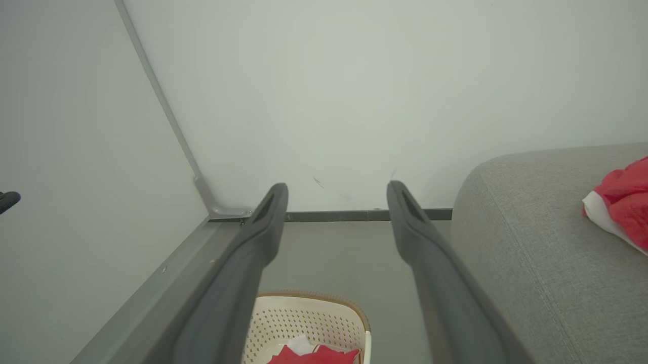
closest to lens, the spot at (x=412, y=231) or the spot at (x=403, y=85): the spot at (x=412, y=231)
distance from the spot at (x=341, y=30) to the spot at (x=412, y=231): 706 millimeters
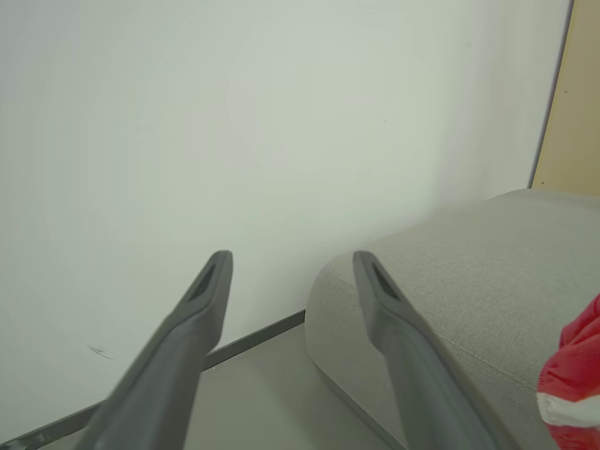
closest to lens, the spot at (x=169, y=329) or the spot at (x=385, y=412): the spot at (x=169, y=329)
distance from the spot at (x=497, y=213) to the spot at (x=563, y=30): 1281 millimeters
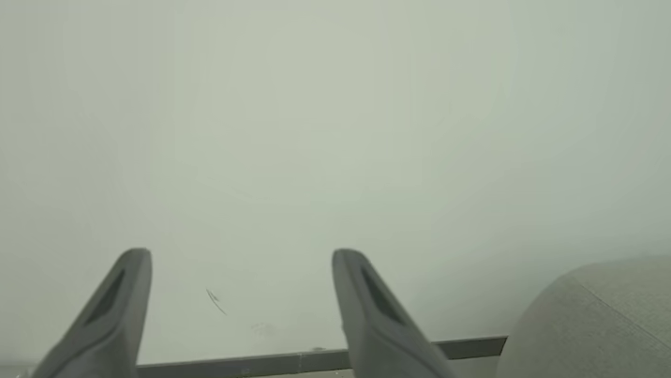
closest to lens, the spot at (x=34, y=88) or the spot at (x=506, y=308): the spot at (x=34, y=88)
distance from the spot at (x=506, y=308) to the spot at (x=474, y=38): 540 millimeters
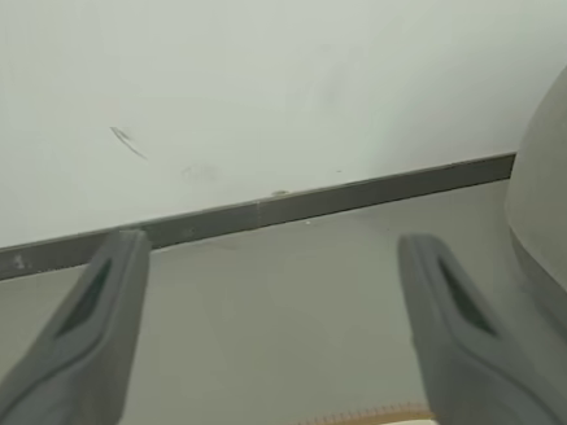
closest to lens, the spot at (x=322, y=21) or the spot at (x=528, y=60): the spot at (x=322, y=21)
distance from the spot at (x=29, y=176) to the spot at (x=322, y=21): 409 millimeters
